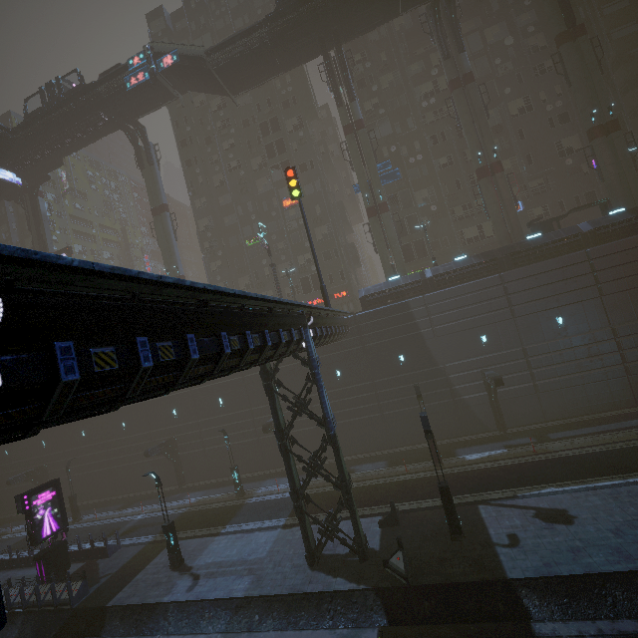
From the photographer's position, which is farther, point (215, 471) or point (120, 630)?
point (215, 471)

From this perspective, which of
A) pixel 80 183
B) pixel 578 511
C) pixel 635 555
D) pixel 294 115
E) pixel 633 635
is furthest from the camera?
pixel 80 183

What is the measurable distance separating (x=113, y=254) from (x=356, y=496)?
69.5 meters

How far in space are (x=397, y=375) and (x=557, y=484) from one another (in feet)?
41.8

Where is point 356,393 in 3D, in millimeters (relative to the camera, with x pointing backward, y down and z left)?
(-27969, 6511, -3278)

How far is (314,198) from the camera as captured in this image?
40.9 m

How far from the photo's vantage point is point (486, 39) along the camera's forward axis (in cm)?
3594

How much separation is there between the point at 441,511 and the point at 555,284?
1878 centimetres

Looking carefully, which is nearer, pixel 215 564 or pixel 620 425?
pixel 215 564

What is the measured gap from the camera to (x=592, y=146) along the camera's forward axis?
1091 inches

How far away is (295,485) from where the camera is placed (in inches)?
619

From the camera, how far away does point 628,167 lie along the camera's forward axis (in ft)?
87.9

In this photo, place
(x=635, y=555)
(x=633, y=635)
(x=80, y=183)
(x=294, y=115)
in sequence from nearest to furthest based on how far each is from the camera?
(x=633, y=635)
(x=635, y=555)
(x=294, y=115)
(x=80, y=183)

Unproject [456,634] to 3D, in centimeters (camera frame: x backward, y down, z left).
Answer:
(-1077, 1065, -463)

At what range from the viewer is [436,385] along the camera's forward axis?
1037 inches

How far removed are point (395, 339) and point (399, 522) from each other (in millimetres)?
13964

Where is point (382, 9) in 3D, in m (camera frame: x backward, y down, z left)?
(-29.14, -28.28, -5.78)

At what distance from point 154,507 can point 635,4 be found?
7026 cm

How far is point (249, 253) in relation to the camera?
136 ft

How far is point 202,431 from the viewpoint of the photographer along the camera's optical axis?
31.7 m

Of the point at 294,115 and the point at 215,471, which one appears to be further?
the point at 294,115

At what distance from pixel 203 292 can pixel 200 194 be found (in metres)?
41.7

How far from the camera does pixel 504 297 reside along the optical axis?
25.2m
